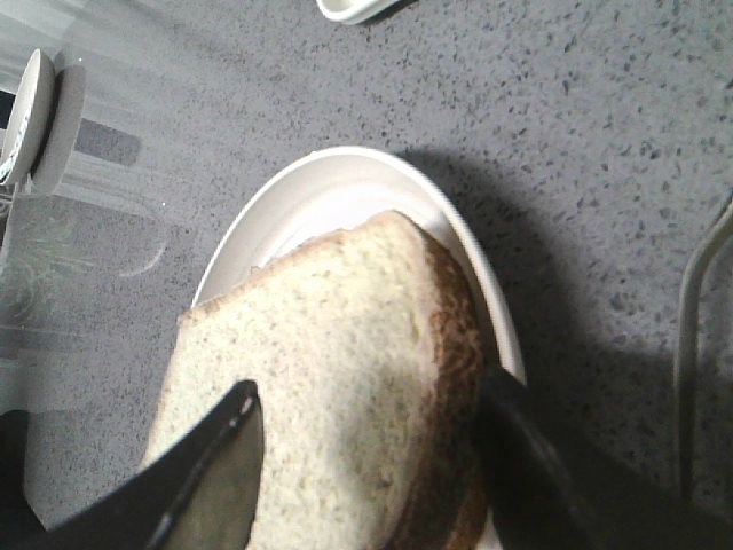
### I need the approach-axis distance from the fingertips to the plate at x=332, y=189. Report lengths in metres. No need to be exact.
0.12

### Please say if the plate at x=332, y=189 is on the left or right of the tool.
left

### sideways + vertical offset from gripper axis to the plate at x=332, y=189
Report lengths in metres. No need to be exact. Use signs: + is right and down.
-0.02, -0.02

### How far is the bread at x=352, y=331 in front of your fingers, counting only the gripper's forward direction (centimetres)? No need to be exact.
3

